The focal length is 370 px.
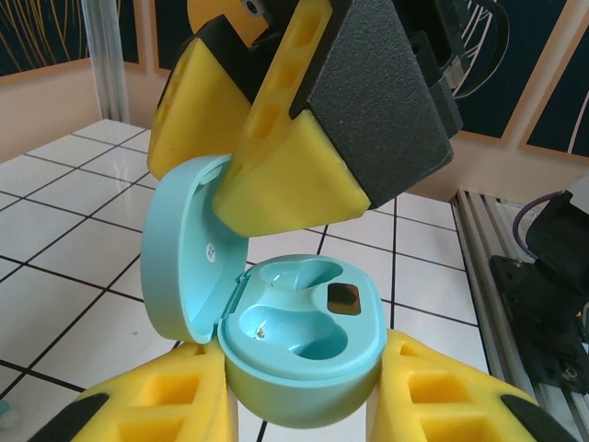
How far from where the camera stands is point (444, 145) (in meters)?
0.104

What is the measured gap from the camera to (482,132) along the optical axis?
2.101 feet

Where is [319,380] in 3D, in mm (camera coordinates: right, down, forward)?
(5, 31, 71)

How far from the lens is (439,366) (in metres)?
0.072

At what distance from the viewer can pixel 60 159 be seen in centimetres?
58.1

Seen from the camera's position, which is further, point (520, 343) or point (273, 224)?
point (520, 343)

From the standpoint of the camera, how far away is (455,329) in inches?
15.90

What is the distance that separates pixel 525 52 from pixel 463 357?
48.7cm

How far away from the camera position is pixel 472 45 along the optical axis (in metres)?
0.575

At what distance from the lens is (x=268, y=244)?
1.576ft

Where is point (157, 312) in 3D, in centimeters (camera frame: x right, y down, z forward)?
(-2.8, 1.9, 7.6)

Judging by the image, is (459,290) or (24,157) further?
(24,157)

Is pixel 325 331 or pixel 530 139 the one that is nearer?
pixel 325 331

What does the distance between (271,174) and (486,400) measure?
0.207ft

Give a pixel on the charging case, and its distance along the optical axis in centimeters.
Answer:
[304,345], 8.7 centimeters

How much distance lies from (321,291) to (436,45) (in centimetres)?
8.1

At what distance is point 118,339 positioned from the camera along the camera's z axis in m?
0.334

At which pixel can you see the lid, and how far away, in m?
[179, 250], 0.073 m

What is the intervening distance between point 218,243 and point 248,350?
0.122 feet
